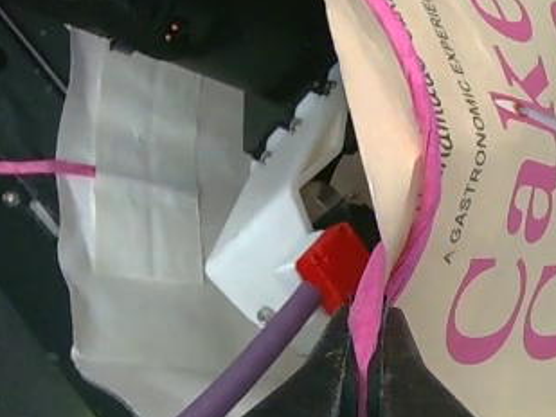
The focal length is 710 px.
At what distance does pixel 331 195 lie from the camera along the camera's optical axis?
0.202 meters

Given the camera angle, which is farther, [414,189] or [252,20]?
[252,20]

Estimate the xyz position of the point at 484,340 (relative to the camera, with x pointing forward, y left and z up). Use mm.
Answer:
(177, -53, -34)

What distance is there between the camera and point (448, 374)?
16.8cm

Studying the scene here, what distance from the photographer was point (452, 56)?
0.169 meters

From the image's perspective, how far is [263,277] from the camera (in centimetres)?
20.7

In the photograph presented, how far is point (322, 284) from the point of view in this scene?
0.183 m

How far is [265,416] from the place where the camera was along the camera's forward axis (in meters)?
0.089

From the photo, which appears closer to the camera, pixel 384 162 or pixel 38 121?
pixel 384 162

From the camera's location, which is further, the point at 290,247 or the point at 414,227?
the point at 290,247

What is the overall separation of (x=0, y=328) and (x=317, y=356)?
1.561 ft

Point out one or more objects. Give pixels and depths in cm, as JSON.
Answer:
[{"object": "paper bag", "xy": [542, 151], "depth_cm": 18.3}, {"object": "pink handle", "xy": [421, 94], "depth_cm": 15.4}]

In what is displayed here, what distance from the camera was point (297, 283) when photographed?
0.647 feet

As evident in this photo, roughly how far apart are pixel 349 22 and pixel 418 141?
30 millimetres

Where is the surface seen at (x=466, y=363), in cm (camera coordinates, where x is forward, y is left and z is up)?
(17.2, -4.7, -3.9)

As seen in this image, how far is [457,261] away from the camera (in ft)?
0.547

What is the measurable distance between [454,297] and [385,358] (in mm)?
65

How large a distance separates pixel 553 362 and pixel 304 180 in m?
0.089
